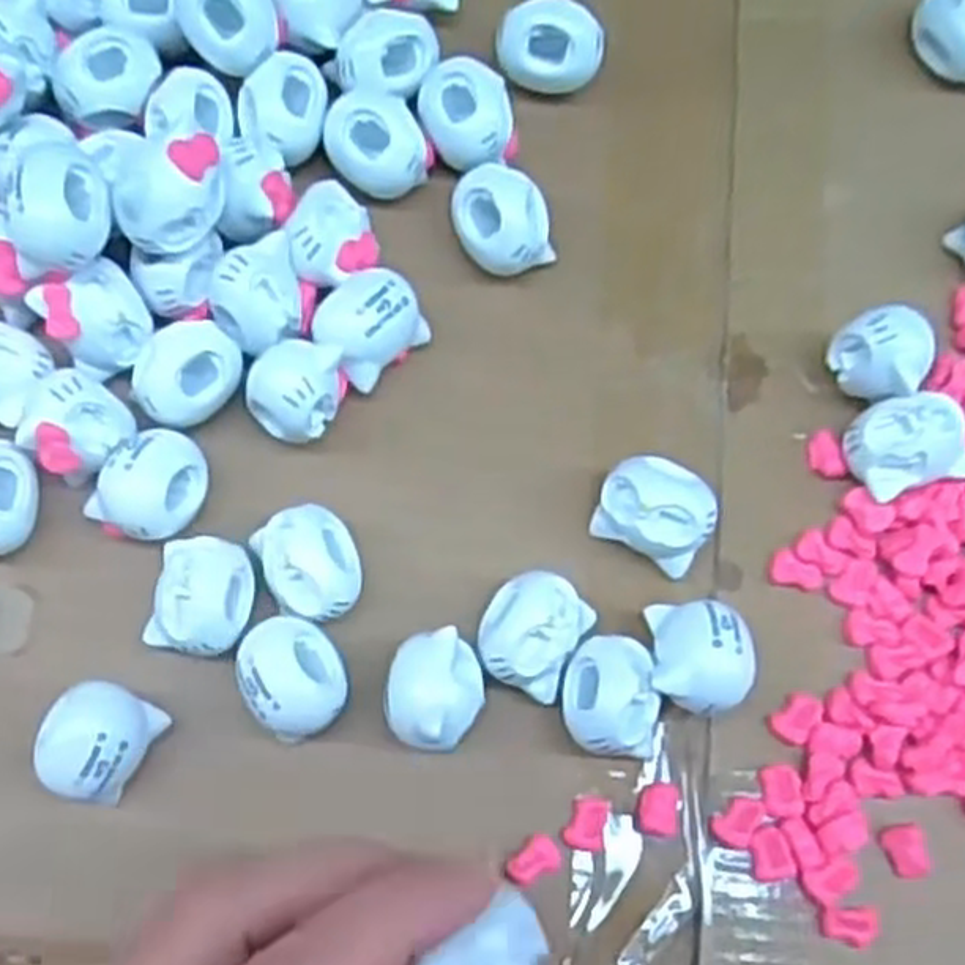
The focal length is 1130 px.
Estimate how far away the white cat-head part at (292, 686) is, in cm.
25.0
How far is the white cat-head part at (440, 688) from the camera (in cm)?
24.9
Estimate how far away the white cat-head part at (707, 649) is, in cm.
25.0
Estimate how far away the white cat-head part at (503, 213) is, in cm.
27.4
